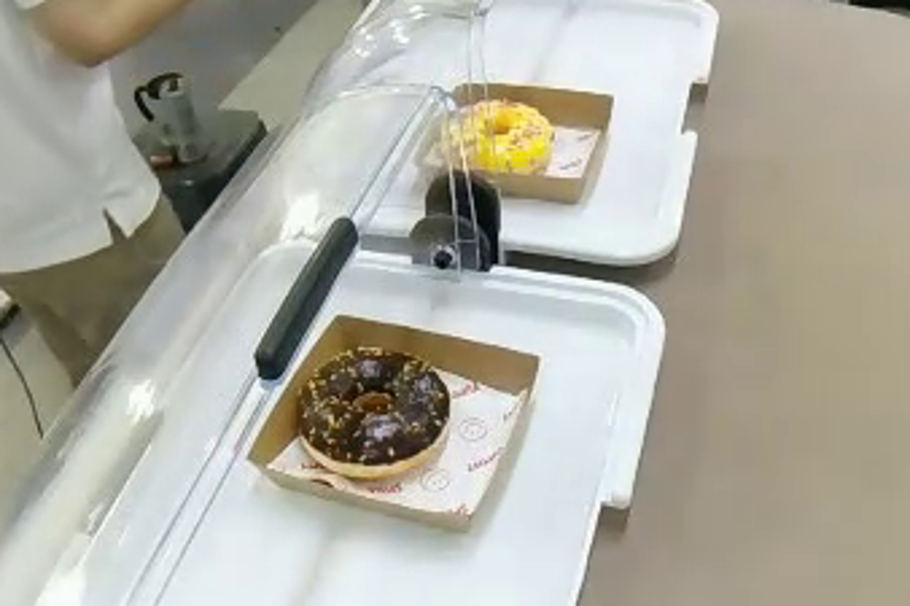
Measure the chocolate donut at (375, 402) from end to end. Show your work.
Actual size ≈ 8.9 cm
Opposite edges: (300, 396), (446, 421)
Size in the image = √((446 − 300)² + (421 − 396)²) = 148 px
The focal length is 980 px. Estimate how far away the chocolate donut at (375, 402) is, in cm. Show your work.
Depth = focal length × actual size ÷ size in the image = 980 × 8.9 ÷ 148 = 58.9 cm
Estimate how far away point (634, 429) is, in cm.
57.2
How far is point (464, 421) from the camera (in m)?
0.593
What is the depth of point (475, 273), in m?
0.665
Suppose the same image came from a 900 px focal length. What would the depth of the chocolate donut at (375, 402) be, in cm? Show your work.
Depth = focal length × actual size ÷ size in the image = 900 × 8.9 ÷ 148 = 54.1 cm
